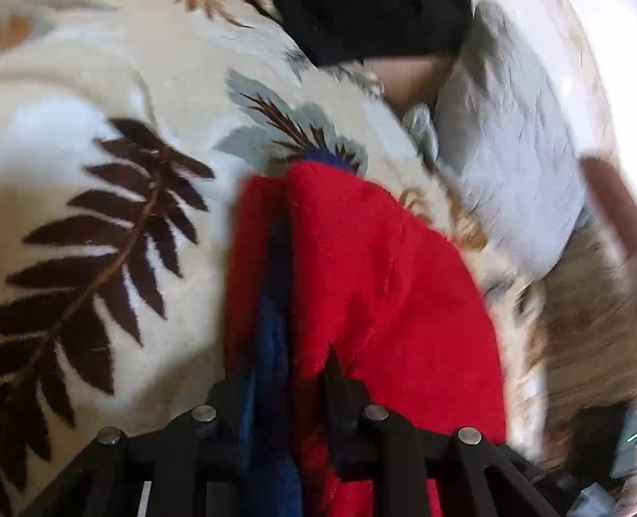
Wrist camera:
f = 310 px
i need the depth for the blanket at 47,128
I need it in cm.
7.3 cm

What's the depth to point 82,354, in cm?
7.3 cm

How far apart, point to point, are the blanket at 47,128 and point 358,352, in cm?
14.8 cm

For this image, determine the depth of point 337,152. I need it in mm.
250 mm

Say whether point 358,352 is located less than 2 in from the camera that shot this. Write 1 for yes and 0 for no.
0

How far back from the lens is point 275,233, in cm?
13.8 cm

